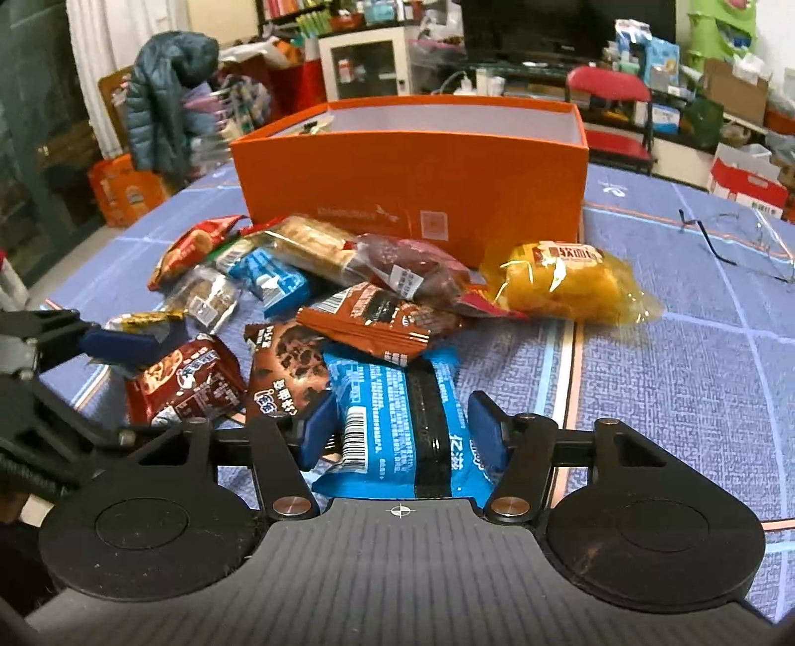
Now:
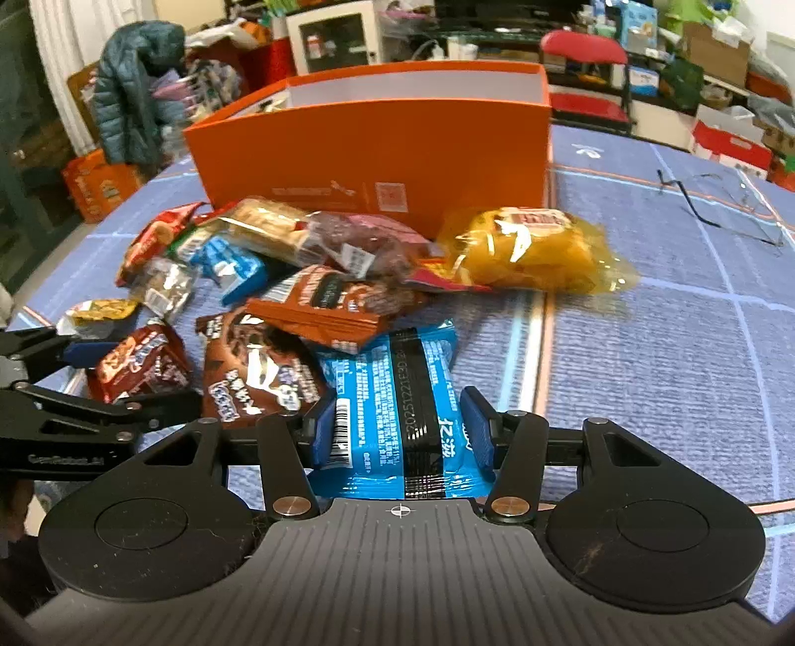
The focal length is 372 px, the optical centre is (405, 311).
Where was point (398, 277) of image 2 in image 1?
[449, 298]
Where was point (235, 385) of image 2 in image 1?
[281, 395]
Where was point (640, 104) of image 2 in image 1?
[661, 142]
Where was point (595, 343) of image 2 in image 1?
[620, 371]
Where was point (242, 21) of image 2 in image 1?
[275, 40]
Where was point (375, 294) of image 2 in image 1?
[423, 314]
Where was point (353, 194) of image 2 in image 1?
[397, 219]
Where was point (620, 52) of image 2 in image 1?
[644, 89]
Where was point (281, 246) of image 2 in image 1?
[327, 265]
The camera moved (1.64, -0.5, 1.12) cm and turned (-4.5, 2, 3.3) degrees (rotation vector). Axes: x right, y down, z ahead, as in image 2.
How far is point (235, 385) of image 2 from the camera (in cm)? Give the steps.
In image 1: (281, 395)
Lens distortion: too large to triangulate
Estimated depth: about 16.8 cm
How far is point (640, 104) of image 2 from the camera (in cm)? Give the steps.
In image 1: (661, 142)
Lens distortion: too large to triangulate
Estimated depth: about 103.2 cm
